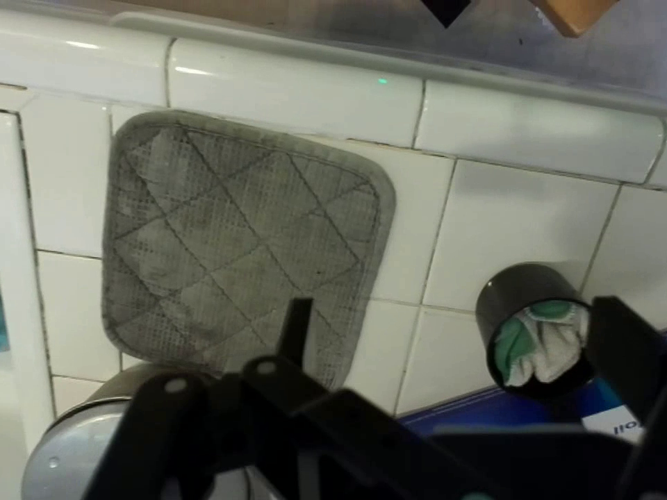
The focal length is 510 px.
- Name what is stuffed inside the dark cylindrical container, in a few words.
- A green and white cloth
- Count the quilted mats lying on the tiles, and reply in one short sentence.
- There is one quilted mat.
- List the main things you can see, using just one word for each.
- Mat, tiles, cup, cloth, box, gripper
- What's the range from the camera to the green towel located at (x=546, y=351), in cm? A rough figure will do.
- The camera is 35 centimetres from the green towel located at (x=546, y=351).
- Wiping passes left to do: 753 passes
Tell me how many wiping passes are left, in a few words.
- 753 passes
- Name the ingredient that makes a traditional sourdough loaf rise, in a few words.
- A sourdough starter
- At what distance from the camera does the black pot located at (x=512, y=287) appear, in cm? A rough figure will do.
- About 35 centimetres from the camera.
